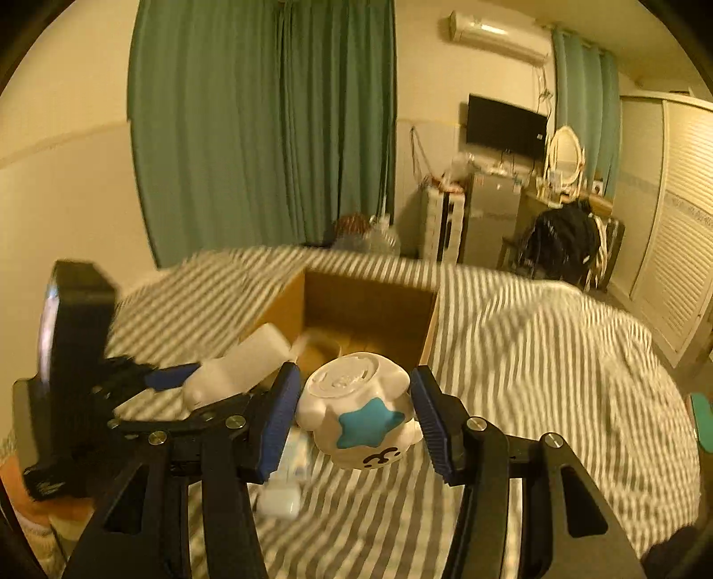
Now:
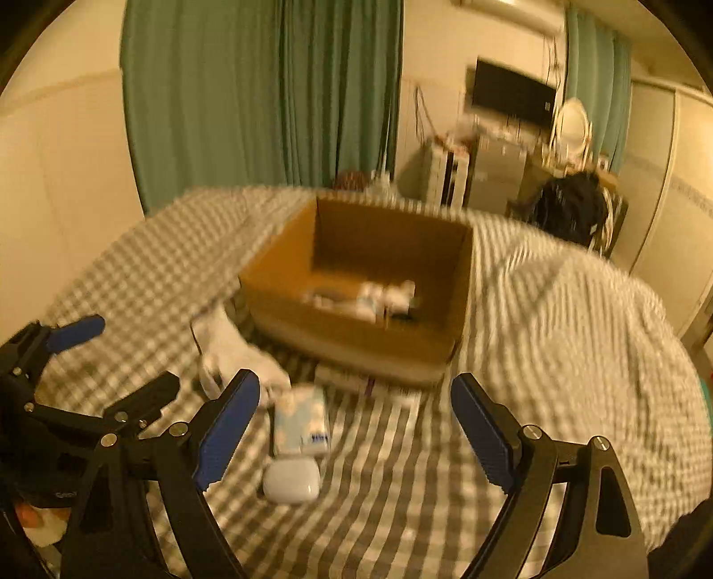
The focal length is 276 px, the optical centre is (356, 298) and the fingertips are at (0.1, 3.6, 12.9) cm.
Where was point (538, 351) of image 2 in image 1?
[493, 402]
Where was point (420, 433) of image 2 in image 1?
[382, 469]
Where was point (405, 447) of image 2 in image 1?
[369, 480]
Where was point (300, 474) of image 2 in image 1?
[285, 498]
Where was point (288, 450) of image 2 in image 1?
[277, 479]
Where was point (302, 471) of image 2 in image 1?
[287, 496]
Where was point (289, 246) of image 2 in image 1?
[283, 310]
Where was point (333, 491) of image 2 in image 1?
[310, 512]
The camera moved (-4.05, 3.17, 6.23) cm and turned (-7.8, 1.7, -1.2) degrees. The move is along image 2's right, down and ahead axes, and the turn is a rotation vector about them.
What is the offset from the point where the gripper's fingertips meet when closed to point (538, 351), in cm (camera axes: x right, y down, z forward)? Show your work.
In image 1: (493, 402)
Lens distortion: too large to triangulate
Estimated depth ≈ 24.4 cm
Right of the camera ≈ 19.5 cm
Down from the camera ≈ 5.7 cm
Offset = (right, down, depth) - fingertips = (19.5, 5.7, 24.4) - (0.1, 3.6, 12.9) = (19.4, 2.1, 11.5) cm
If I closed now, would that point be between the fingertips? no
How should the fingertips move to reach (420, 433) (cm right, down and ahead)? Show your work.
In image 1: (382, 469)
Lens distortion: too large to triangulate
Estimated depth ≈ 22.3 cm
Right of the camera ≈ 5.9 cm
Down from the camera ≈ 12.3 cm
Offset = (right, down, depth) - fingertips = (5.9, 12.3, 22.3) - (0.1, 3.6, 12.9) = (5.8, 8.7, 9.4) cm
If I closed now, would that point be between the fingertips? no
